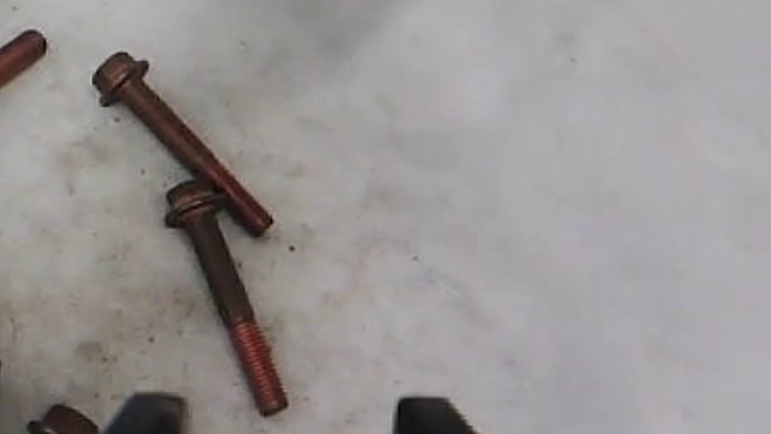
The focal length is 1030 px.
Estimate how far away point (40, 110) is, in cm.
33.0
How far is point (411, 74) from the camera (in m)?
0.382
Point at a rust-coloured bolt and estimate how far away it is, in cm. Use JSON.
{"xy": [116, 78], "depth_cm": 32.8}
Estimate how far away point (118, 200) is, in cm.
32.4
